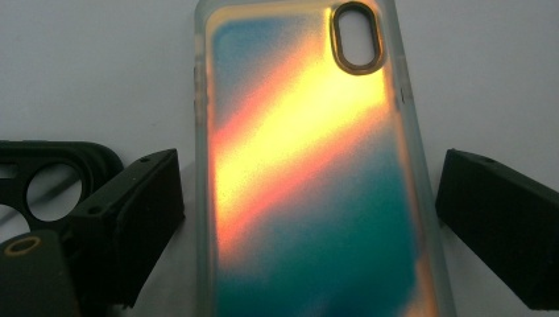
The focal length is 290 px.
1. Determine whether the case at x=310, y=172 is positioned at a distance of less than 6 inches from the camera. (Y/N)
Y
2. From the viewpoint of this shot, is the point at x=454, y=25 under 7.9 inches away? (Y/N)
Y
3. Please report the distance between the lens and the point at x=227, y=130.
4.1 inches
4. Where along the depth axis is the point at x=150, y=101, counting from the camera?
4.3 inches
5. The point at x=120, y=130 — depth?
4.2 inches
